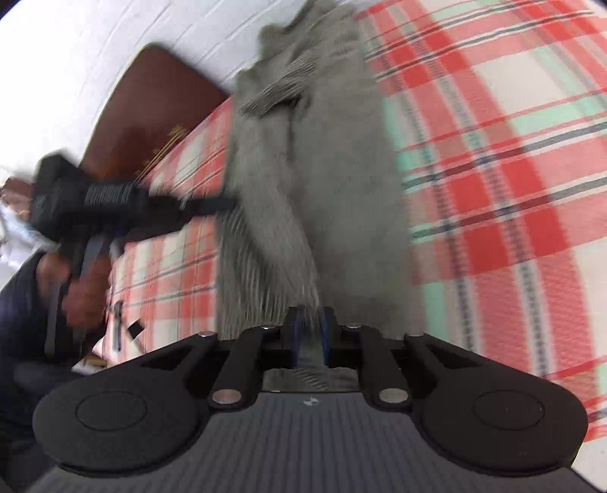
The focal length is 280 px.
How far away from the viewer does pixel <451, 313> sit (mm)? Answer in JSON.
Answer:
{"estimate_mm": 183}
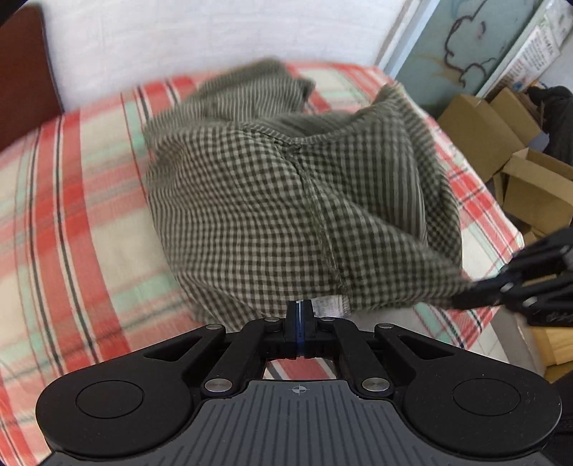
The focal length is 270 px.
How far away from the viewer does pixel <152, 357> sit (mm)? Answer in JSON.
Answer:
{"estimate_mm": 70}
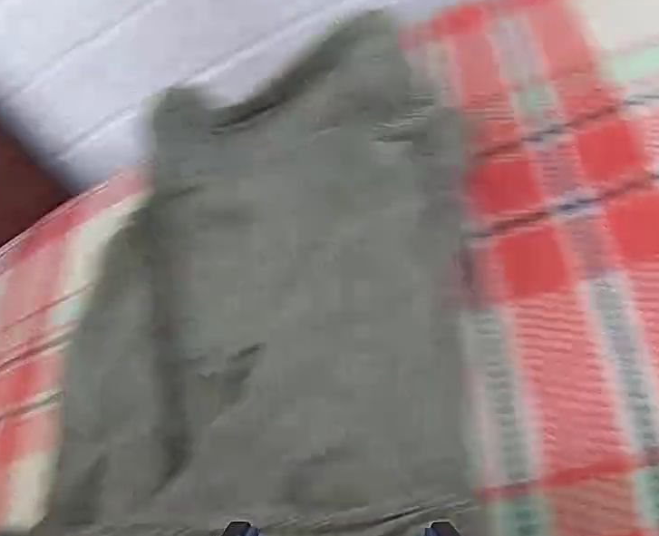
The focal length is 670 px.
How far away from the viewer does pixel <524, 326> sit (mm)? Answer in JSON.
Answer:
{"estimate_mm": 264}
